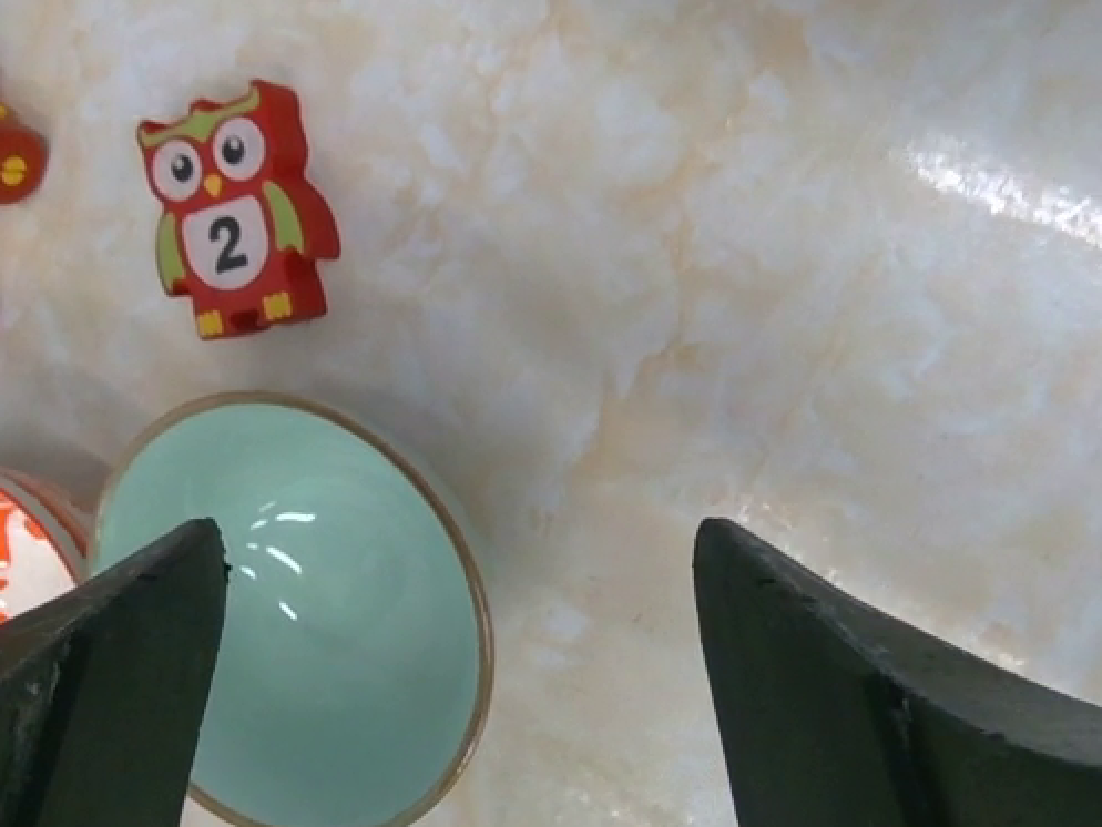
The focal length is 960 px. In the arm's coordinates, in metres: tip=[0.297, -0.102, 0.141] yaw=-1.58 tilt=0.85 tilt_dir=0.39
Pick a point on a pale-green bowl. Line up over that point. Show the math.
Pale-green bowl: at (322, 644)
Going straight down, the gripper lands at: (652, 438)
Offset right in the picture ≈ -0.091 m
Offset up in the picture ≈ -0.064 m
Picture right, in the arm's axes = (cos(yaw), sin(yaw)) = (cos(-1.58), sin(-1.58)) = (-0.009, -1.000)
Picture up, in the arm's axes = (-sin(yaw), cos(yaw)) = (1.000, -0.009)
Move = offset right × picture right + offset up × picture up = -0.091 × (-0.009, -1.000) + (-0.064) × (1.000, -0.009) = (-0.063, 0.092) m
Target = tip + move = (0.297, -0.102) + (-0.063, 0.092) = (0.234, -0.010) m
Distance to move = √((-0.063)² + 0.092²) = 0.112 m
Lined up before the move (within 0.02 m)? 0.112 ≥ 0.02, so no
